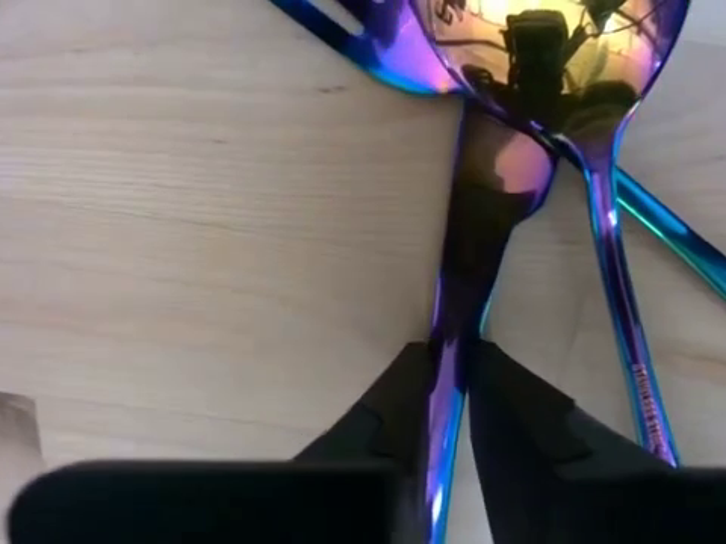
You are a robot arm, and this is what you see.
When you look at this photo, can you tell me which of the two, point (622,132) or point (646,381), is positioned farther away from the camera that took it?
A) point (622,132)
B) point (646,381)
-> B
What is the depth value of the spoon near (551,44)?
A) 14 cm
B) 4 cm
C) 8 cm
D) 2 cm
-> C
Judge whether point (487,145) lies more than 4 cm away from the camera.
A) Yes
B) No
-> A
For the log: distance between the spoon near (551,44) and point (404,170)?
A) 3 cm
B) 6 cm
-> A
Tell me how far it is between point (599,30) and point (646,381).
A) 3 cm
B) 2 cm
C) 7 cm
D) 5 cm
-> C
